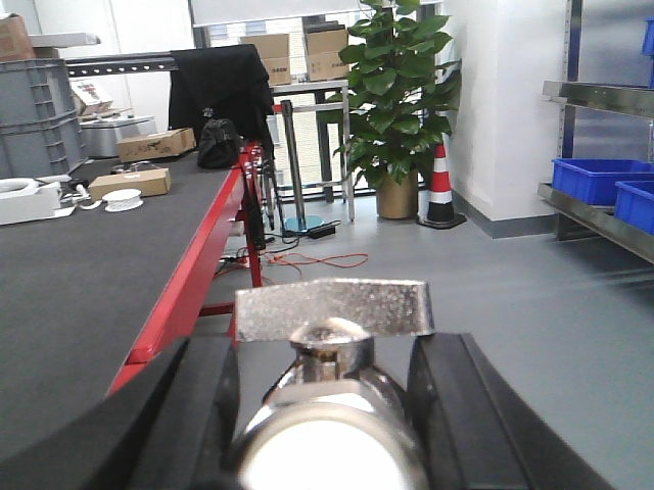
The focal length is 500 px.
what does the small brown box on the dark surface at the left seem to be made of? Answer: it looks like it's made of cardboard.
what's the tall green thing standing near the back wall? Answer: a leafy potted plant
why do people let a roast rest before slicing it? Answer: so it keeps more of its juices
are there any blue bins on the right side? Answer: yes, on the shelf
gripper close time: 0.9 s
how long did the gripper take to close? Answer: it took 0.9 s to close.
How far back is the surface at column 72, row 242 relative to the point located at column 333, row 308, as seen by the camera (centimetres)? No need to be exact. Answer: The surface at column 72, row 242 is 111 centimetres farther back.
